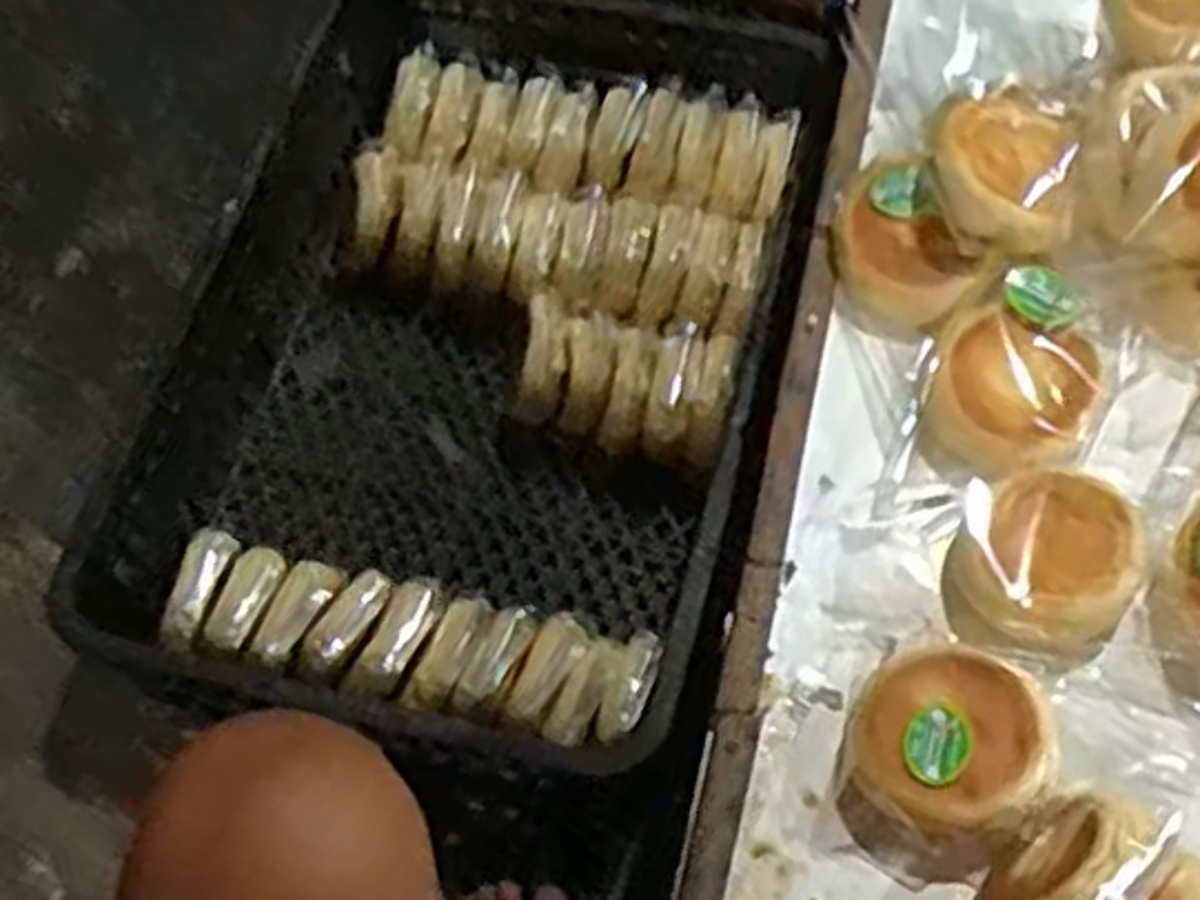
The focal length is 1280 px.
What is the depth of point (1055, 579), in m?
0.623
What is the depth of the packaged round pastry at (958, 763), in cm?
60.6
